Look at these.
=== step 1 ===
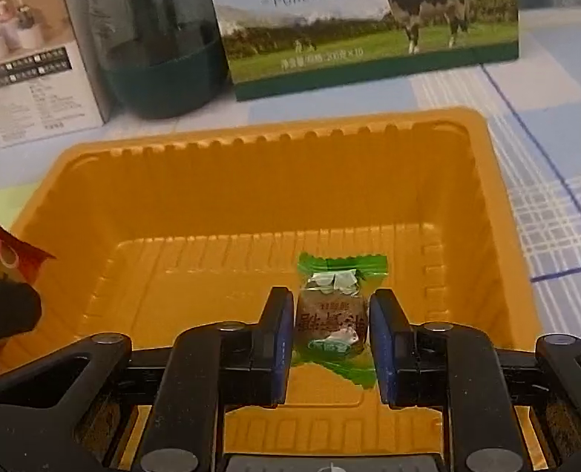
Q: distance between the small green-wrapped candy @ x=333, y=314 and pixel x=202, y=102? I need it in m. Roughly 0.414 meters.
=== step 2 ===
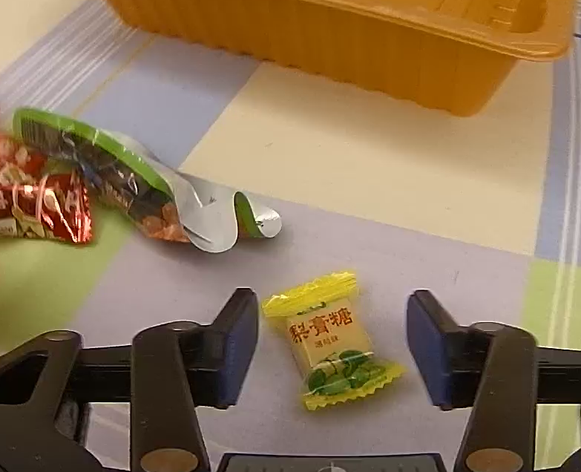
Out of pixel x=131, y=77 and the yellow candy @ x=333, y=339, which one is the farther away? The more distant is pixel x=131, y=77.
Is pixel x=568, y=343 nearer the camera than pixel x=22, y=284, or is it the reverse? Pixel x=568, y=343, by the look of it.
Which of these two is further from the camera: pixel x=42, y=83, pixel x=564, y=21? Looks like pixel x=42, y=83.
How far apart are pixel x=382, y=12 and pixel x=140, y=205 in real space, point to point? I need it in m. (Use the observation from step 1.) I'd say 0.269 meters.
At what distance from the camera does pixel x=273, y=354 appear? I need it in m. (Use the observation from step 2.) About 0.177 meters from the camera.
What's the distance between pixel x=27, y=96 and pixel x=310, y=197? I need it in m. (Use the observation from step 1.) They're about 0.352 meters apart.
